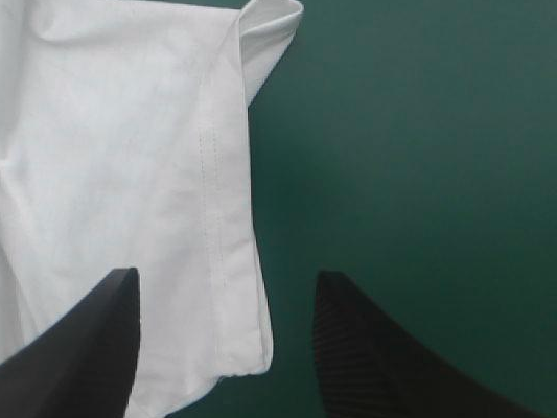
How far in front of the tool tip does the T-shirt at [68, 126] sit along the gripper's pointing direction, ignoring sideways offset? about 5.0 inches
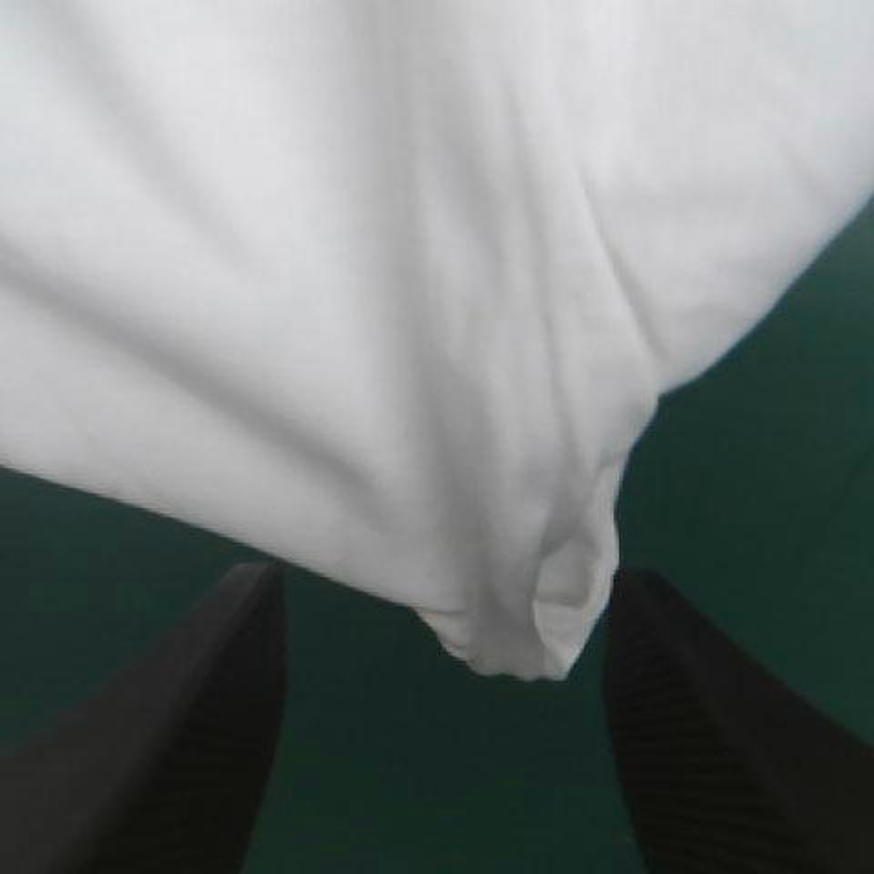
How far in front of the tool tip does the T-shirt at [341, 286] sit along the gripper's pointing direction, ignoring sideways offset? about 1.4 inches
